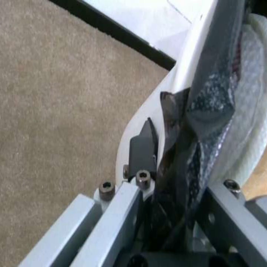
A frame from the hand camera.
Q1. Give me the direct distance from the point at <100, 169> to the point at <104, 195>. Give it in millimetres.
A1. 434 mm

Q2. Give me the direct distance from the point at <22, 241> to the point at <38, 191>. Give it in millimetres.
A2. 79 mm

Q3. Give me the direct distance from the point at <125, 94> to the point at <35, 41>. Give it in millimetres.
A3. 295 mm

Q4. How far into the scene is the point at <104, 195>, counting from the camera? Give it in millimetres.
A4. 92 mm

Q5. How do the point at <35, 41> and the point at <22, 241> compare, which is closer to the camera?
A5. the point at <22, 241>

